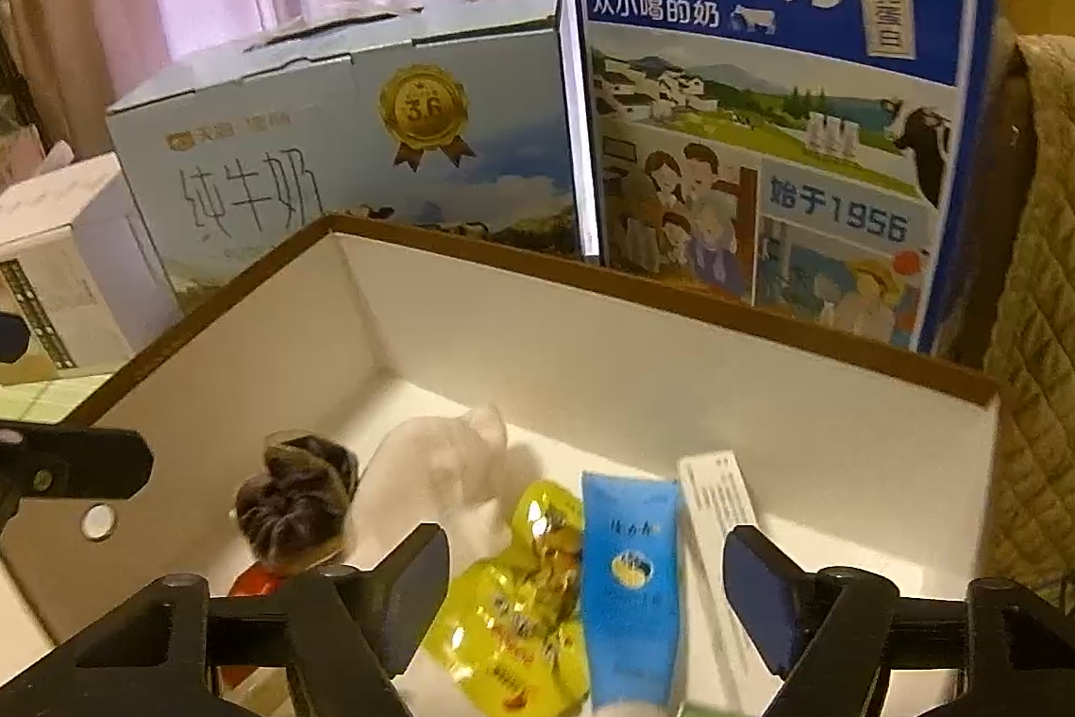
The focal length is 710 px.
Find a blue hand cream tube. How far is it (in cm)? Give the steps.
Position in the image: (632, 609)
Endpoints: (580, 602), (679, 602)
Size in the image = 679 - 580 = 99 px
Real size ≈ 4.2 cm
Distance = focal length · real size / size in the image = 710 · 4.2 / 99 = 30.1 cm
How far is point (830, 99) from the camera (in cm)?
30.2
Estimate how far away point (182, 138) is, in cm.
34.4
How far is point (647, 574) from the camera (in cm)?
29.9
